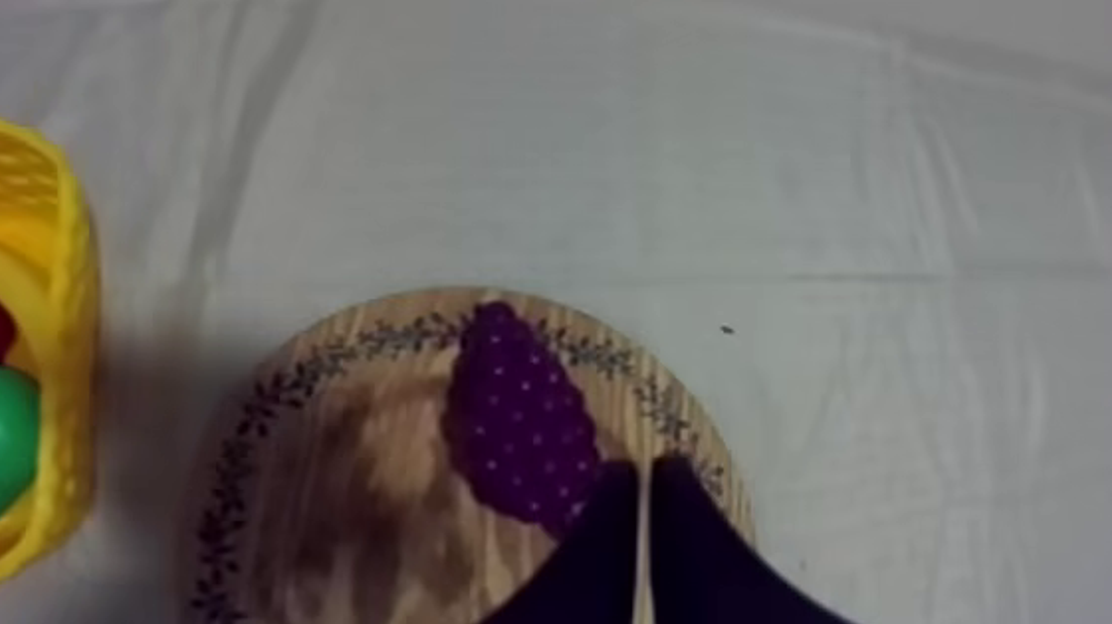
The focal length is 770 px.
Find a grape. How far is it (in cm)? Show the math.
Location: (520, 413)
Edge pixels: (452, 466), (574, 385)
Apparent size = sqrt((574 - 452)^2 + (466 - 385)^2) = 146 px
Physical size: about 8.8 cm
Distance from the camera = focal length * physical size / apparent size = 770 * 8.8 / 146 = 46.4 cm
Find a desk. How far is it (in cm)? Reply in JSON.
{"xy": [916, 185], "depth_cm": 59.3}
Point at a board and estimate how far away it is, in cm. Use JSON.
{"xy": [339, 502], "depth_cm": 40.5}
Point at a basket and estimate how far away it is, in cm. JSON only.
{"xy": [64, 266], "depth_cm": 29.2}
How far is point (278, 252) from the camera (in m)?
0.440
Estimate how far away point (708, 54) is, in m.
0.595
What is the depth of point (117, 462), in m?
0.366
